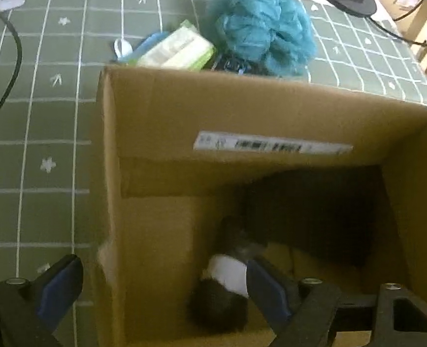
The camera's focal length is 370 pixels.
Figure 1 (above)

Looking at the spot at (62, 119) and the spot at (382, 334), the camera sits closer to the spot at (382, 334).
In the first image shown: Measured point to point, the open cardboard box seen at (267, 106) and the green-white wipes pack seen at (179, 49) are 18.1 cm apart.
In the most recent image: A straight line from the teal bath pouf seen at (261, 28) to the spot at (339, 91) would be 15.7 cm long.
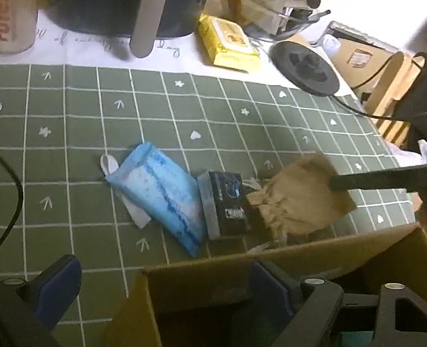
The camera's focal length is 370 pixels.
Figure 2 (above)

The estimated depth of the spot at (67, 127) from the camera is 40.9 cm.
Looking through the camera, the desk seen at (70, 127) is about 41.2 cm away.
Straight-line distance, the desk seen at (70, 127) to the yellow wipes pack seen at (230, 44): 30.5 cm.
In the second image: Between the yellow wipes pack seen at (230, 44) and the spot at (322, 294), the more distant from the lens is the yellow wipes pack seen at (230, 44).
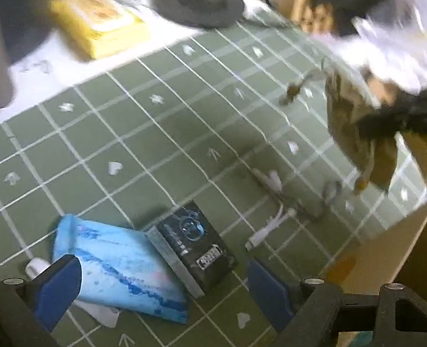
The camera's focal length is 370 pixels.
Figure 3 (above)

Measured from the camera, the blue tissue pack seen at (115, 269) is 29.5 cm away.
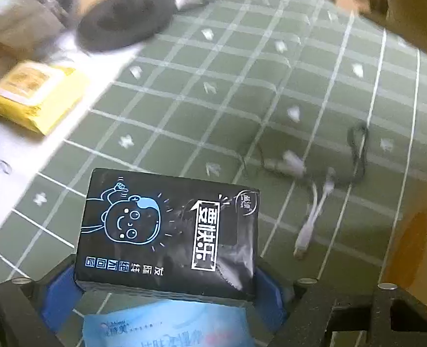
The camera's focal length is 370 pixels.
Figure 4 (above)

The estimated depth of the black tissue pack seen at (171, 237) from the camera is 13.5 cm.
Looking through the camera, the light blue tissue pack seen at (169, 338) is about 24.4 cm away.
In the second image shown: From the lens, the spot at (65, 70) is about 46.1 cm away.
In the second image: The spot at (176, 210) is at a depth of 38.6 cm.
